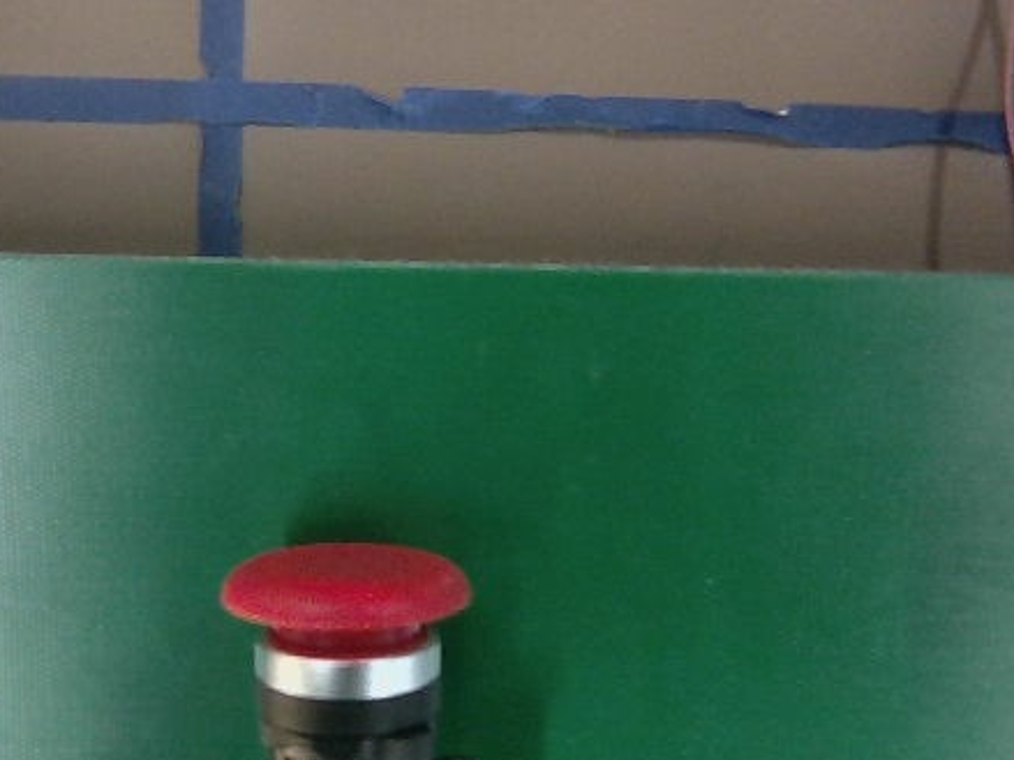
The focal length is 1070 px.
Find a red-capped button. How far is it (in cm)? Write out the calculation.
Location: (331, 597)
Edge pixels: (222, 599), (470, 599)
Size in pixels = 470 − 222 = 248 px
Actual size ≈ 4.0 cm
Distance from the camera = focal length × actual size ÷ size in pixels = 1070 × 4.0 ÷ 248 = 17.3 cm
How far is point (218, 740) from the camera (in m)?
0.191
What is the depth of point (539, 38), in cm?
24.9
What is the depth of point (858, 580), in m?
0.195
